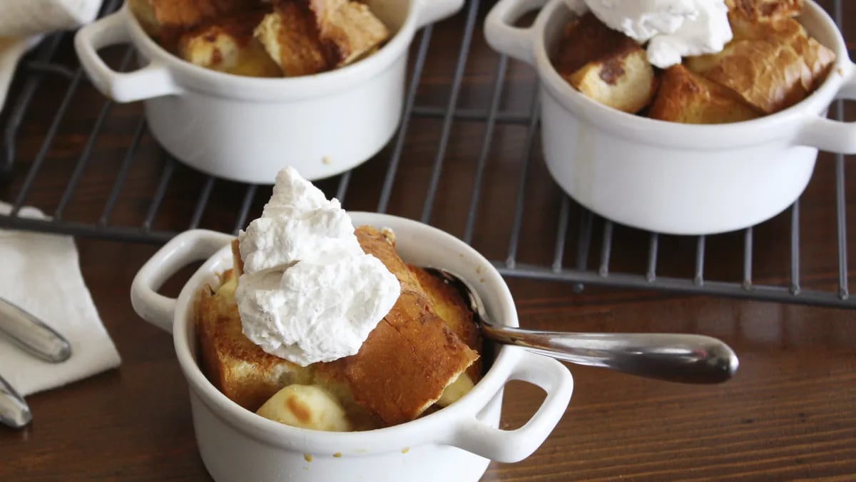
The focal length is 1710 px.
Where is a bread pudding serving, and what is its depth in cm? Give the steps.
Position in the image: (332, 323)
Endpoints: (222, 276), (476, 382)
Span in the image = √((476 − 222)² + (382 − 276)²) = 275 px
Physical span ≈ 8.8 cm
Distance = focal length × physical span / span in the image = 1710 × 8.8 / 275 = 54.7 cm
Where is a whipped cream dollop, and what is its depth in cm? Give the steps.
Position in the image: (308, 277)
Endpoints: (279, 173), (332, 359)
Span in the image = √((332 − 279)² + (359 − 173)²) = 193 px
Physical span ≈ 6.1 cm
Distance = focal length × physical span / span in the image = 1710 × 6.1 / 193 = 54.0 cm
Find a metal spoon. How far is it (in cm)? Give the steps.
Position in the image: (612, 345)
Endpoints: (427, 270), (735, 370)
Span in the image = √((735 − 427)² + (370 − 270)²) = 324 px
Physical span ≈ 10.6 cm
Distance = focal length × physical span / span in the image = 1710 × 10.6 / 324 = 55.9 cm
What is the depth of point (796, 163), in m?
0.677
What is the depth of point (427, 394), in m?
0.539
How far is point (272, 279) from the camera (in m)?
0.544
